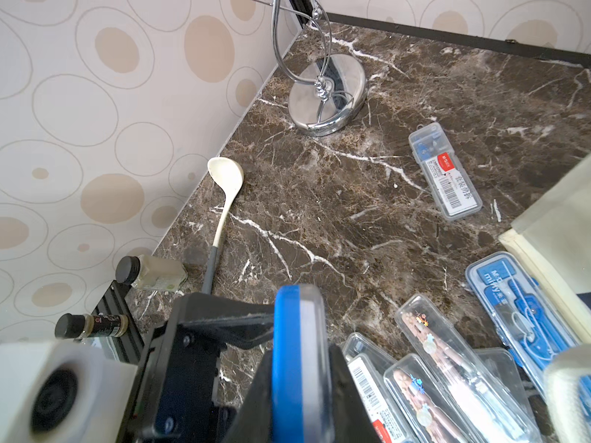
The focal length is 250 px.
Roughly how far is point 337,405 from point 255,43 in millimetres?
633

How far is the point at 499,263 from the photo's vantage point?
0.258 m

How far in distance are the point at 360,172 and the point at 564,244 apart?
0.788 feet

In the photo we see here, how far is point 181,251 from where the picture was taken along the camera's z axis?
1.682 feet

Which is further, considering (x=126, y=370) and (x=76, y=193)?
(x=76, y=193)

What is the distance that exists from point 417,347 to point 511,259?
0.432 feet

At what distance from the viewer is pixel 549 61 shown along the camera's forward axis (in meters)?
0.300

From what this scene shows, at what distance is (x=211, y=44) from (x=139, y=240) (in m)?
0.423

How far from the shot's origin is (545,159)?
0.276m

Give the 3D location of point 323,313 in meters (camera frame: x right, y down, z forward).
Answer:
(0.009, 0.029, 0.083)

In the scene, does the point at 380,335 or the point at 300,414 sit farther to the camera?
the point at 380,335

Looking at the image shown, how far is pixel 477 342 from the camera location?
26.0cm

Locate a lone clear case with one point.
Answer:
[446, 176]

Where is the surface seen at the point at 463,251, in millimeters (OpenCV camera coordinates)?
(199, 34, 288)

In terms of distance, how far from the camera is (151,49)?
42.7 centimetres

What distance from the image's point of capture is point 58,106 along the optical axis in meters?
0.386

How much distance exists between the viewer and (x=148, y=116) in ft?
1.548

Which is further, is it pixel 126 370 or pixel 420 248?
pixel 420 248
